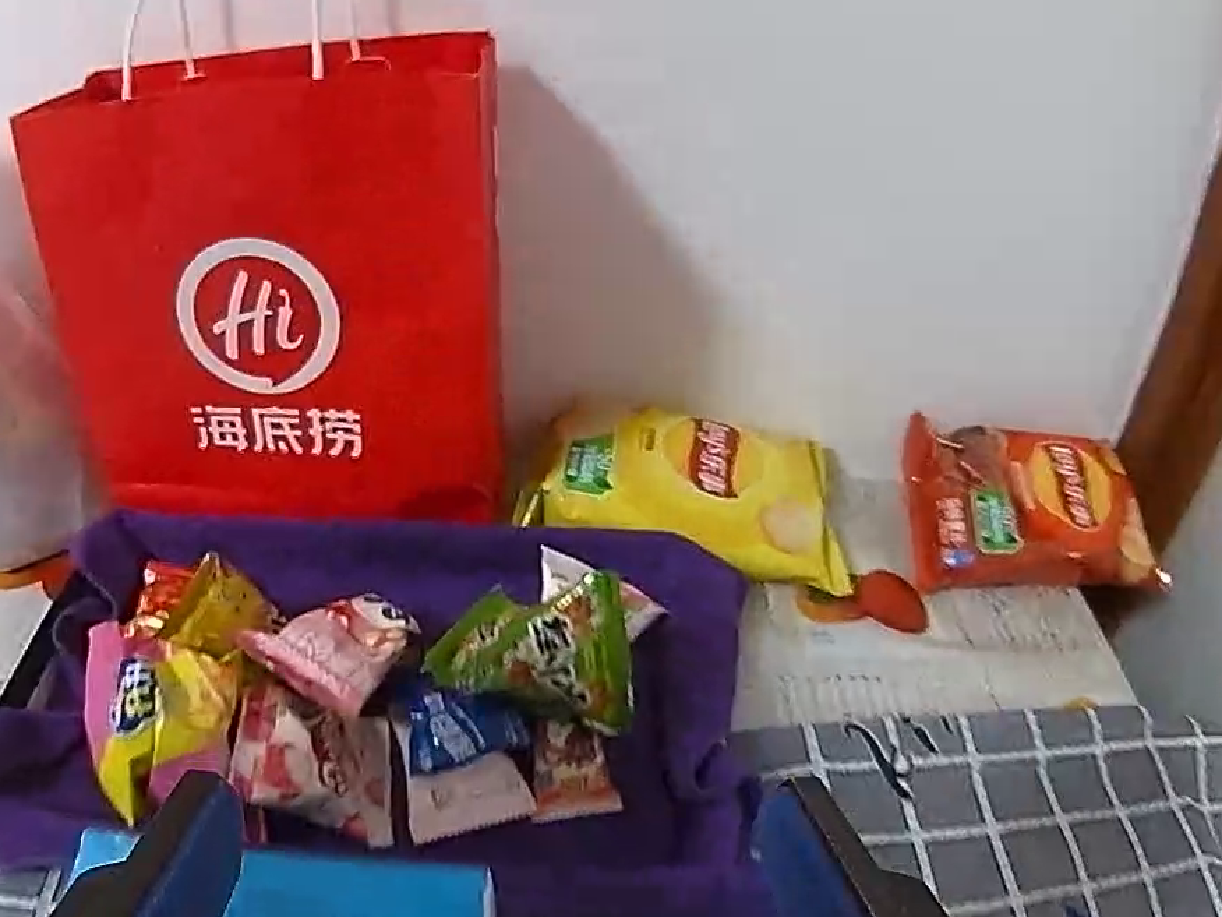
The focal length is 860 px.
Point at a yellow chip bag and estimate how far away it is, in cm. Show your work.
Position in the image: (713, 485)
Edge pixels: (549, 457), (828, 520)
Size in pixels = √((828 - 549)² + (520 - 457)²) = 286 px
Real size ≈ 16.5 cm
Depth = focal length · real size / size in pixels = 860 · 16.5 / 286 = 49.6 cm
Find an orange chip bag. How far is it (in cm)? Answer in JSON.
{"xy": [1009, 510], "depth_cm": 46.5}
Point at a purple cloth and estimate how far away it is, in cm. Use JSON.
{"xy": [551, 881], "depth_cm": 30.0}
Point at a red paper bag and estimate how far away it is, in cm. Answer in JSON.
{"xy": [272, 264], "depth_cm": 36.9}
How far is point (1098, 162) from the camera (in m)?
0.387
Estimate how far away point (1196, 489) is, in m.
0.467
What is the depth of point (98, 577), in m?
0.433
